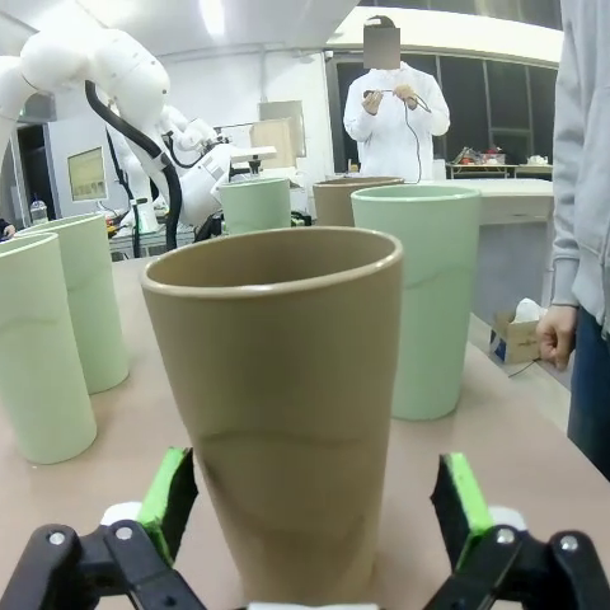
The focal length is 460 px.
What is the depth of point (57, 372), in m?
0.290
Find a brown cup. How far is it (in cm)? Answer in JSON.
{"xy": [331, 196], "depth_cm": 38.9}
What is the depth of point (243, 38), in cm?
462.9
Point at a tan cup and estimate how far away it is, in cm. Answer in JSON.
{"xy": [275, 323], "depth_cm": 10.9}
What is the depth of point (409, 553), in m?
0.205
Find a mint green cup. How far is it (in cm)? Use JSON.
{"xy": [435, 219], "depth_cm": 25.3}
